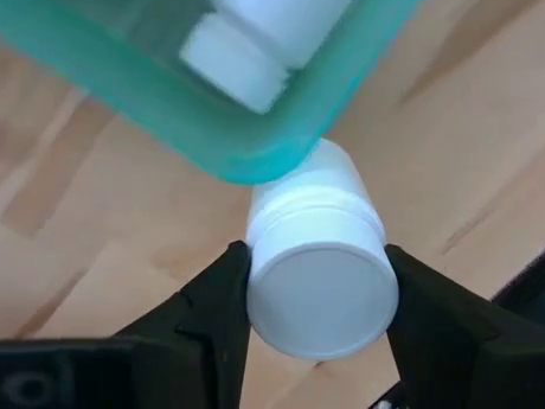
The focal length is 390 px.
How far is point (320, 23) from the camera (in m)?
0.13
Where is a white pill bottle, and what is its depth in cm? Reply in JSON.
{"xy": [324, 289], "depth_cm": 8.8}
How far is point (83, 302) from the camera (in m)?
0.19
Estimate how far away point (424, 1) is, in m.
0.16
